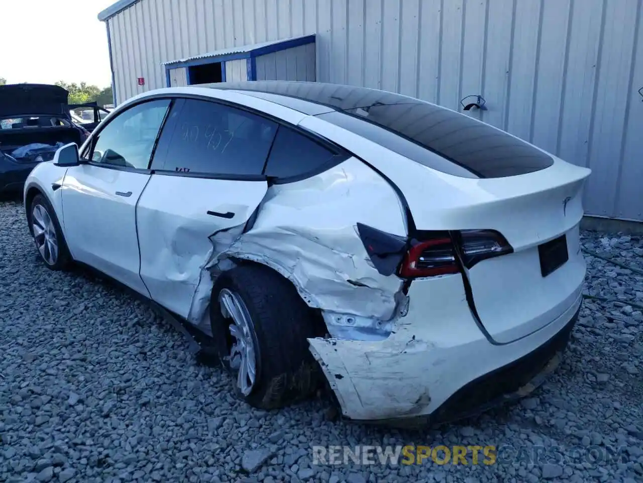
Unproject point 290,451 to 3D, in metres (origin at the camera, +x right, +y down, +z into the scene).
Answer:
(-0.14, 0.92, 2.37)

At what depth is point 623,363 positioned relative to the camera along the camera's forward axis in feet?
10.1

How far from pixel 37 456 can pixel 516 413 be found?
2.19 m

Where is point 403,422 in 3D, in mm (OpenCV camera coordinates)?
(330, 729, 2186)

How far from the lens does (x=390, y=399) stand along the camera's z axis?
211 centimetres

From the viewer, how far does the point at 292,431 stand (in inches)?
98.4

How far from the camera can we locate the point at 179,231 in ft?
9.43

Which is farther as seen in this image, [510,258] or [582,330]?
[582,330]

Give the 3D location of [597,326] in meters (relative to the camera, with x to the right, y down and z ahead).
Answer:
(1.78, 0.55, 3.50)

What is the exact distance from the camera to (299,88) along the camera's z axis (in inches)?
121

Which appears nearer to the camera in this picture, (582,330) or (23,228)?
(582,330)

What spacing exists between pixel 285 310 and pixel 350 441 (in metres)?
0.66

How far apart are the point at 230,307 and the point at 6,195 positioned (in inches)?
286

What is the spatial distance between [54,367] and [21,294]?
1415 mm

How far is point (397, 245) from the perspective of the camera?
6.53ft

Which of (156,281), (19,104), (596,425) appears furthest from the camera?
(19,104)

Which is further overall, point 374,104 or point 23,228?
point 23,228

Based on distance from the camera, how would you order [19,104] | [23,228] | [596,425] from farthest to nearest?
[19,104] → [23,228] → [596,425]

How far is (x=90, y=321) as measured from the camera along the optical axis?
12.2 feet

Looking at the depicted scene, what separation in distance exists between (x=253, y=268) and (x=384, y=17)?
5.24 metres

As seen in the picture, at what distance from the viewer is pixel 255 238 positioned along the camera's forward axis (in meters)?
2.47

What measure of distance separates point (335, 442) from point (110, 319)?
6.67 feet

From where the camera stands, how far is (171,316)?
323cm
